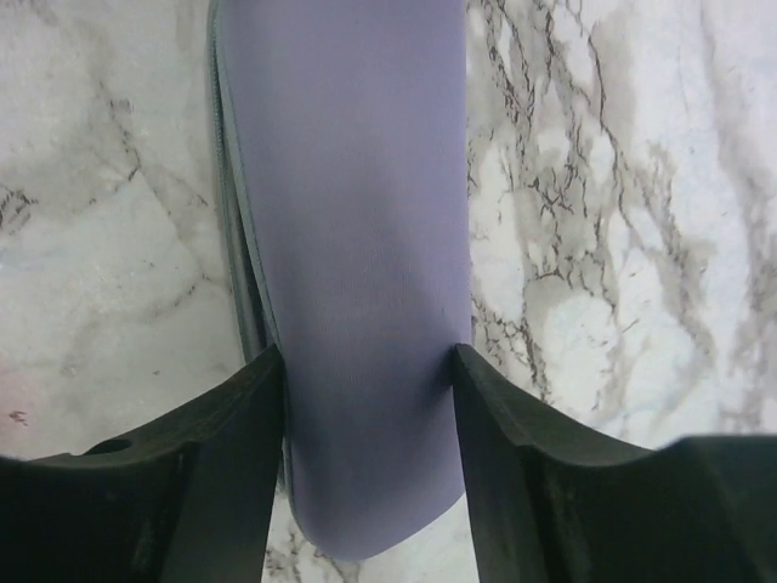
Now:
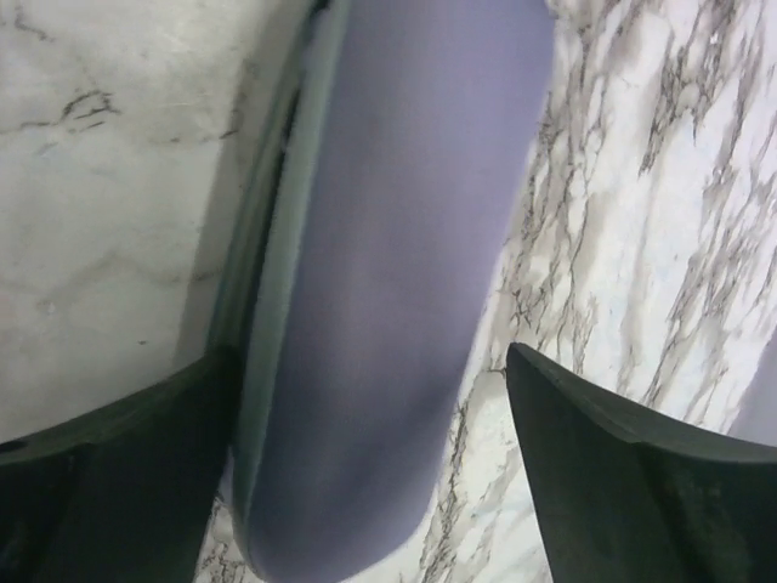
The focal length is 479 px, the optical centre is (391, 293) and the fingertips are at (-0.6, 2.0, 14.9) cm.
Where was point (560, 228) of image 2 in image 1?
[563, 88]
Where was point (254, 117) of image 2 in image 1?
[149, 146]
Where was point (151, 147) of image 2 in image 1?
[77, 216]
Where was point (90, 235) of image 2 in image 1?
[70, 305]
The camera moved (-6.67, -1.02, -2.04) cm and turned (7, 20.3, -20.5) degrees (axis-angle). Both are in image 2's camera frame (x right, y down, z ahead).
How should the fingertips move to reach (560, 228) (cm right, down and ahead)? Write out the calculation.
Match in image 1: (563, 88)
Lens distortion: small
With the camera's turn undone = (563, 88) rotated by (-7, -20.3, 20.5) degrees = (430, 202)
Parallax in x = 430 − 560 = -130 px
Pixels from centre = 430 − 391 = 39 px
Depth = (focal length × move right − pixels from centre × move ahead) ÷ parallax = (479 × (-6.67) − 39 × (-2.04)) ÷ (-130) = (-3194.93 − (-79.56)) ÷ (-130) = -3115.37 ÷ (-130) = 24.0 cm
Right of the camera = (x − centre x) × depth ÷ focal length = (560 − 391) × 24.0 ÷ 479 = 8.5 cm
Down from the camera = (y − centre y) × depth ÷ focal length = (228 − 293) × 24.0 ÷ 479 = -3.3 cm
From the fingertips = (right, down, depth) − fingertips = (8.5, -3.3, 24.0) − (-0.6, 2.0, 14.9) = (9.1, -5.3, 9.1) cm
Between the fingers? no
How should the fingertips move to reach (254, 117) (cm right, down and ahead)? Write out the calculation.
Match in image 1: (149, 146)
Lens distortion: small
With the camera's turn undone = (149, 146) rotated by (-7, -20.3, 20.5) degrees = (-17, 53)
Parallax in x = -17 − 254 = -271 px
Pixels from centre = -17 − 391 = -408 px
Depth = (focal length × move right − pixels from centre × move ahead) ÷ parallax = (479 × (-6.67) − (-408) × (-2.04)) ÷ (-271) = (-3194.93 − 832.32) ÷ (-271) = -4027.25 ÷ (-271) = 14.9 cm
Right of the camera = (x − centre x) × depth ÷ focal length = (254 − 391) × 14.9 ÷ 479 = -4.3 cm
Down from the camera = (y − centre y) × depth ÷ focal length = (117 − 293) × 14.9 ÷ 479 = -5.5 cm
From the fingertips = (right, down, depth) − fingertips = (-4.3, -5.5, 14.9) − (-0.6, 2.0, 14.9) = (-3.7, -7.5, 0.0) cm
Between the fingers? no
